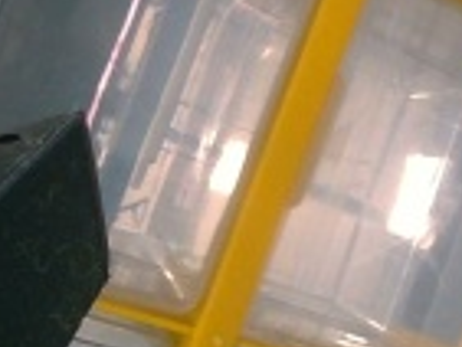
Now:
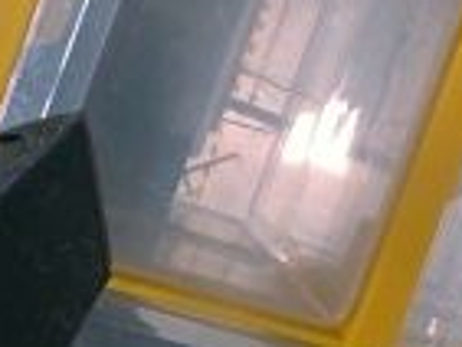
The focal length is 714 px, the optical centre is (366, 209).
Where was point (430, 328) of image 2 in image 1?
[275, 318]
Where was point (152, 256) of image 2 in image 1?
hidden
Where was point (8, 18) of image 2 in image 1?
out of view
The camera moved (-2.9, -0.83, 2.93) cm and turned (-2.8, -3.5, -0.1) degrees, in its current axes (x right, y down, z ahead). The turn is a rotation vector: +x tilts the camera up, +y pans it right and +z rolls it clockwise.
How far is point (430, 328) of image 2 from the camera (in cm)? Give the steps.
Match in image 1: (275, 318)
Lens distortion: small
Corrected for the turn = (275, 318) rotated by (2.8, 3.5, 0.1) degrees = (319, 282)
Disparity in x = 319 - 430 = -111 px
Pixels from centre = 319 - 366 = -47 px
Depth = (focal length × move right - pixels from centre × move ahead) / disparity = (714 × (-2.9) - (-47) × 2.93) / (-111) = (-2070.6 - (-137.71)) / (-111) = -1932.89 / (-111) = 17.4 cm
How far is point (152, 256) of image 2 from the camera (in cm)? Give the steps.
Match in image 1: hidden, so can't triangulate
Depth by eye ≈ 15.0 cm
